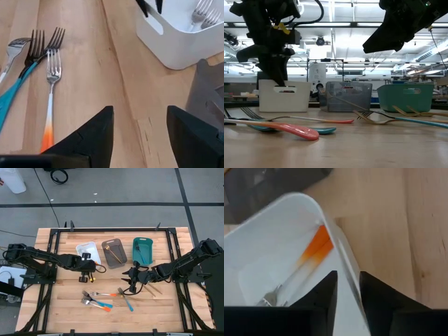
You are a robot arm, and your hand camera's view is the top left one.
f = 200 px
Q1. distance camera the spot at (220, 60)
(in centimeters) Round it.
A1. Depth: 33 cm.

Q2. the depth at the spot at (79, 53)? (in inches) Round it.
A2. Depth: 14 in.

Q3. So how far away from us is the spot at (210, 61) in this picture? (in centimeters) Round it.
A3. Its depth is about 33 cm.

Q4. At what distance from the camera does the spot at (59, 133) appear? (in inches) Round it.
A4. Roughly 10 in.

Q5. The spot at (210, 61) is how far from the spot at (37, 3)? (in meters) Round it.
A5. Estimated: 0.37 m.

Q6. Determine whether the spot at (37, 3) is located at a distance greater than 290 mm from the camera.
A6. Yes.

